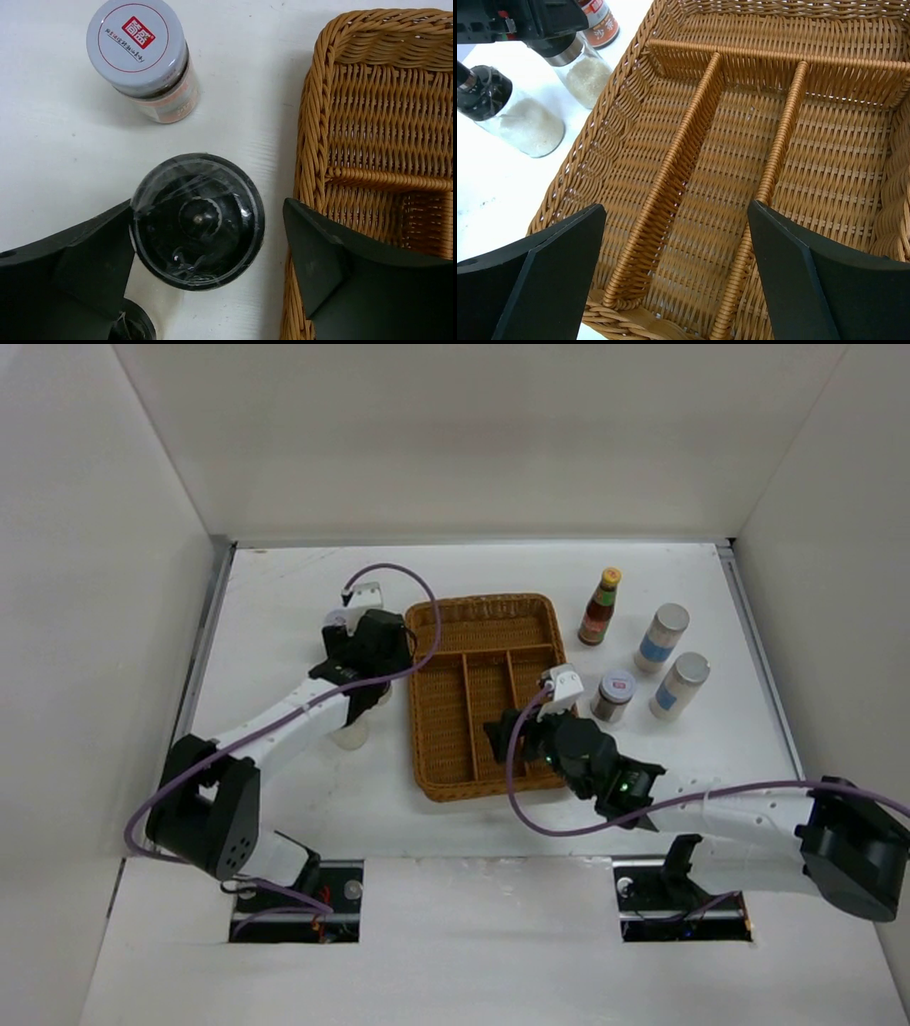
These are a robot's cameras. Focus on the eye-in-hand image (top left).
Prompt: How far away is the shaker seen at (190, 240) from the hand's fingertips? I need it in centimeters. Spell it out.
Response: three centimetres

